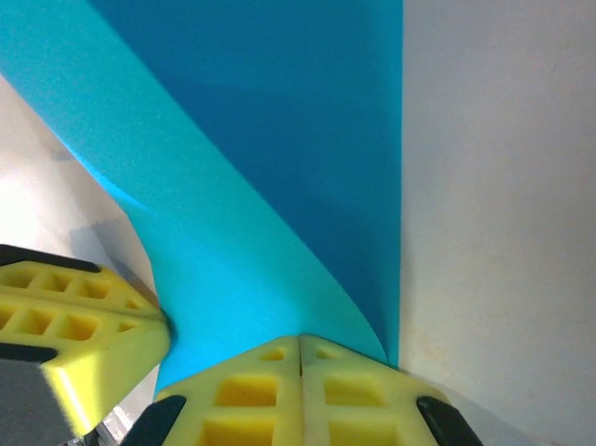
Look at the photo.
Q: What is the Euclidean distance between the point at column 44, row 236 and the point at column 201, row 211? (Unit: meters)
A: 0.212m.
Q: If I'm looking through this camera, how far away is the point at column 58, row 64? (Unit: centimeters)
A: 10.2cm.
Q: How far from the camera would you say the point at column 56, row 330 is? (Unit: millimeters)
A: 117mm.
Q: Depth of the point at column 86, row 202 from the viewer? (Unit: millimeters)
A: 172mm.
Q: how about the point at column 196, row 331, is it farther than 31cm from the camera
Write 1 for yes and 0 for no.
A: 0
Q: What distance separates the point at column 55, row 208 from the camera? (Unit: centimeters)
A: 21.0cm.
